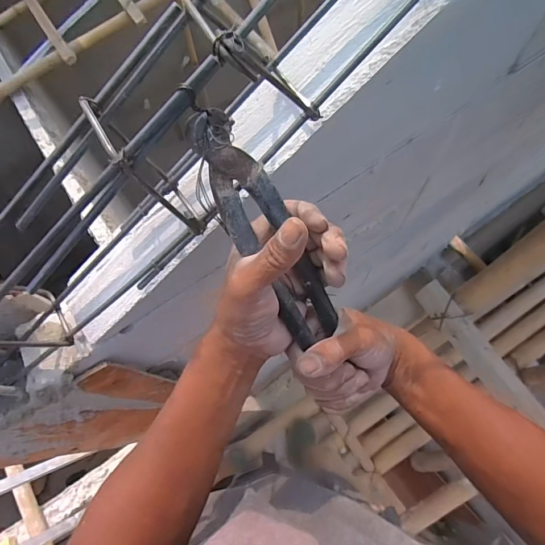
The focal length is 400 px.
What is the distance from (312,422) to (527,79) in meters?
1.12

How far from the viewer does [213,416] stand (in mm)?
319

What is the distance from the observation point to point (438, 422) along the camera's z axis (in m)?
0.37

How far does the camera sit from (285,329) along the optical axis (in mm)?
326

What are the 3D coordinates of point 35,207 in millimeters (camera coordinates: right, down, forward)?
(-180, -50, 304)

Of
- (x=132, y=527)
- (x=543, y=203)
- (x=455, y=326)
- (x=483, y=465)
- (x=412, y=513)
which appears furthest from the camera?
(x=543, y=203)

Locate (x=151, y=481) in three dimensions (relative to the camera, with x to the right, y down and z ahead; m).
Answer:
(-0.094, 0.162, 0.310)

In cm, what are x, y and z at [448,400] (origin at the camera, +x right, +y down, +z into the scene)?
(16.1, 11.7, 36.5)

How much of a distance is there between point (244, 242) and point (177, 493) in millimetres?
205

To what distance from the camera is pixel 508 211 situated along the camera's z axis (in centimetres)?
166.7

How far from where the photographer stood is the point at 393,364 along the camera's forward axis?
0.37 m

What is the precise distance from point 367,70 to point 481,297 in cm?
68.5

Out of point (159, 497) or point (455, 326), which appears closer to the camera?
point (159, 497)

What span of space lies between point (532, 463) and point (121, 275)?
0.41 meters

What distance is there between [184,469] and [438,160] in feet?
1.90

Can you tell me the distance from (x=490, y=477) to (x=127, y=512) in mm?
307

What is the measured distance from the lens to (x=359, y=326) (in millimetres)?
341

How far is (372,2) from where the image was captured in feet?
1.06

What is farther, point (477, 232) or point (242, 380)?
point (477, 232)

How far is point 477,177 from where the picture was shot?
0.96 m

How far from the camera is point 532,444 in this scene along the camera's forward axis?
13.40 inches

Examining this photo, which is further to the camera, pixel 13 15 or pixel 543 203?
pixel 13 15

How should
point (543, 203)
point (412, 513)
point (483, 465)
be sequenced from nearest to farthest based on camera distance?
point (483, 465) < point (412, 513) < point (543, 203)
